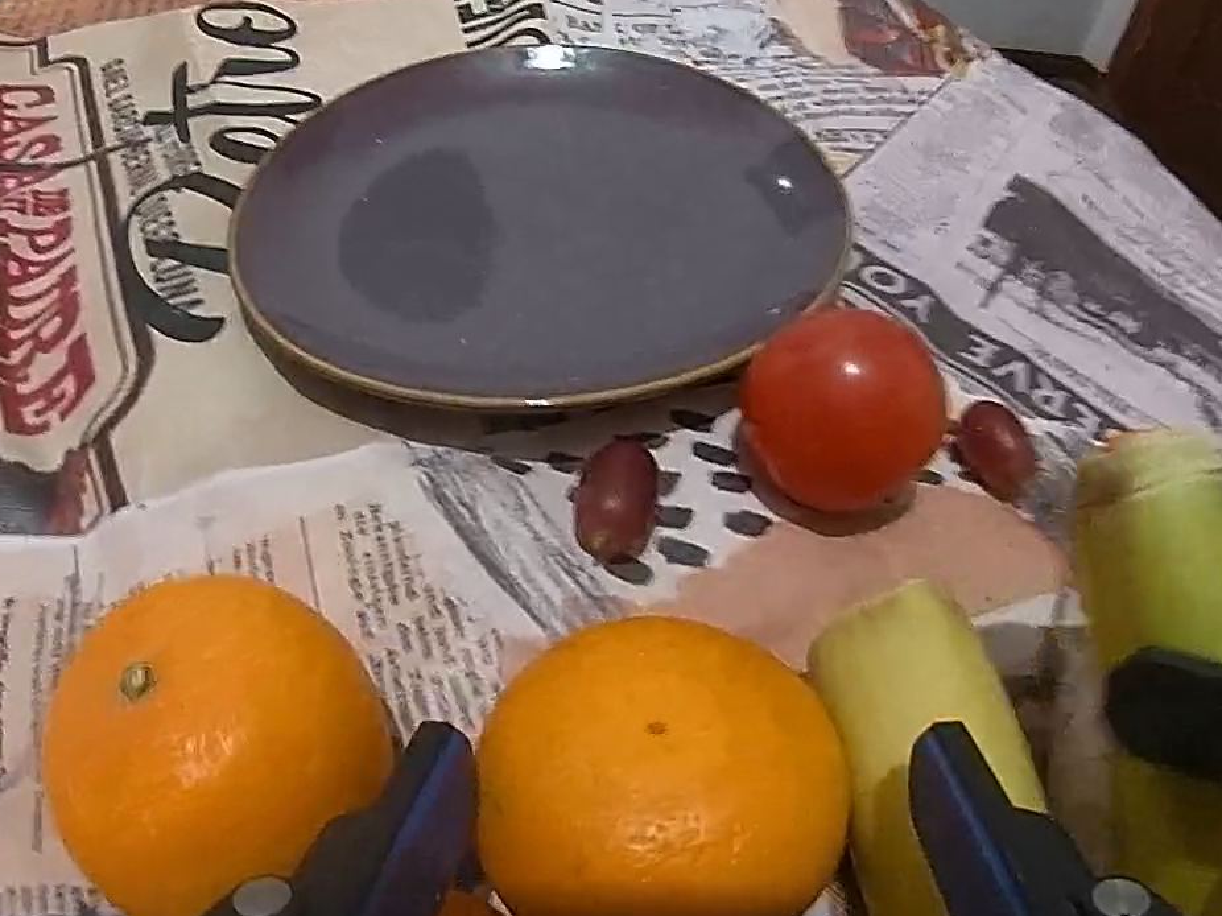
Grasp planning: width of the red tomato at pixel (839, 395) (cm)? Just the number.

4.9

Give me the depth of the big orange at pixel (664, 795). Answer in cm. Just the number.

11.3

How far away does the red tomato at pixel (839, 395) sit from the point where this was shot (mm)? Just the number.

173

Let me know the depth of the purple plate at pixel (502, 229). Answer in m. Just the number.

0.234

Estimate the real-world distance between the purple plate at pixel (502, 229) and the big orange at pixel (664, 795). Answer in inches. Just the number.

7.4

